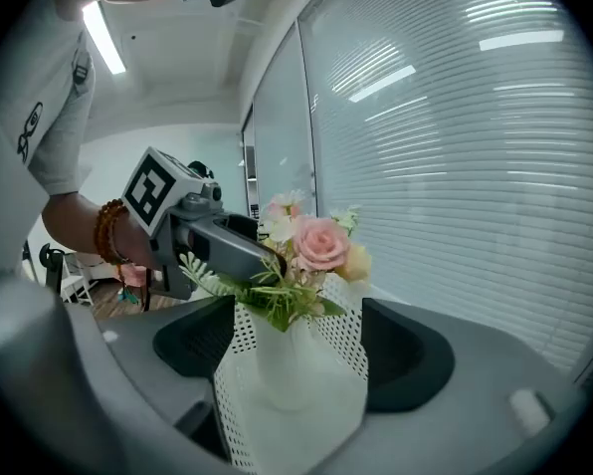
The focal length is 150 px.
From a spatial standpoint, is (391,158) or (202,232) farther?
(391,158)

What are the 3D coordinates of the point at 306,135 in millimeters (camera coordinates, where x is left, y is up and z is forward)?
(-55, 545, 705)

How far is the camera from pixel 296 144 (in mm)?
817

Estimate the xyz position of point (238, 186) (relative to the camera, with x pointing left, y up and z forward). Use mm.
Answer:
(1098, 945, 2620)

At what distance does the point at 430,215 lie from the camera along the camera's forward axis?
322 millimetres

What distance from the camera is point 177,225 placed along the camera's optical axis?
0.115 meters

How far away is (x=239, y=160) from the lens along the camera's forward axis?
2485mm

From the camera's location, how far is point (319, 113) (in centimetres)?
58.5

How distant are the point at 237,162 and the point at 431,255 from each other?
116.97 inches

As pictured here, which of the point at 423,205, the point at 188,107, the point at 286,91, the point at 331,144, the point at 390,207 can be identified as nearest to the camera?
the point at 423,205

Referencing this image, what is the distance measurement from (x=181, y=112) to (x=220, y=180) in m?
1.556

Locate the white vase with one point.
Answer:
[285, 364]

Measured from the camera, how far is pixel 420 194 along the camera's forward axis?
0.334 metres

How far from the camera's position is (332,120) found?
1.760ft

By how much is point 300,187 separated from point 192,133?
268.5 cm

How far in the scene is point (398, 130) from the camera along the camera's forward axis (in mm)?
331

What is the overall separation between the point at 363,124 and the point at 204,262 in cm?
60.9

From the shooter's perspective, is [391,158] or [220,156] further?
[220,156]
